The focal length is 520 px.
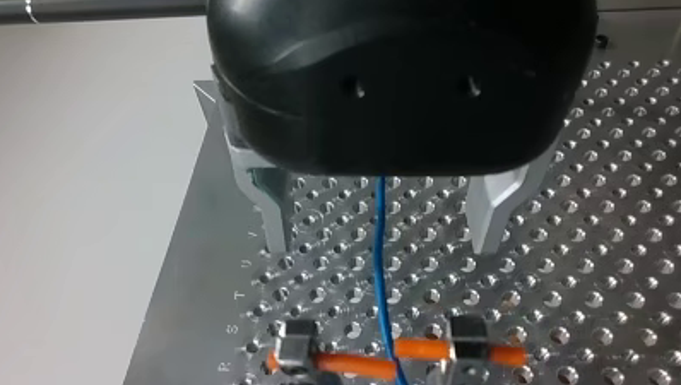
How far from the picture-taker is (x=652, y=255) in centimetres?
27.3

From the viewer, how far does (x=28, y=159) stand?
1.250 feet

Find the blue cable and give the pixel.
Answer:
(378,274)

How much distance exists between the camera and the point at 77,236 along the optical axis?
0.326 m

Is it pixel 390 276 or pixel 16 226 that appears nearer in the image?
pixel 390 276

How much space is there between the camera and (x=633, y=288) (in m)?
0.262

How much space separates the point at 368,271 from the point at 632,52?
10.36 inches

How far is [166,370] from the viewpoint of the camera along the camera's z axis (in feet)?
0.844

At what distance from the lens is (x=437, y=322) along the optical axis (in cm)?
25.9

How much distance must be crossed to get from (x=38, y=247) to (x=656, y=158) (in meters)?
0.384

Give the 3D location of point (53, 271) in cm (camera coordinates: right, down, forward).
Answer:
(-17.0, 4.7, 31.0)

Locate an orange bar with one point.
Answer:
[351,365]

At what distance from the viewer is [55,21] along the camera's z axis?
573mm

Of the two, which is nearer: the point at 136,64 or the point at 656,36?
the point at 656,36

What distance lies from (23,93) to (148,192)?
18.7cm

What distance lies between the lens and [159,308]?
0.280 metres

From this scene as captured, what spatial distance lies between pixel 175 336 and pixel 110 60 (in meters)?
0.298

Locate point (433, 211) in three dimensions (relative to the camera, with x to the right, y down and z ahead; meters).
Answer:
(0.055, 0.011, 0.304)

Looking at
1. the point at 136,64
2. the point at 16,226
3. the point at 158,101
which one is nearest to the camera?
the point at 16,226
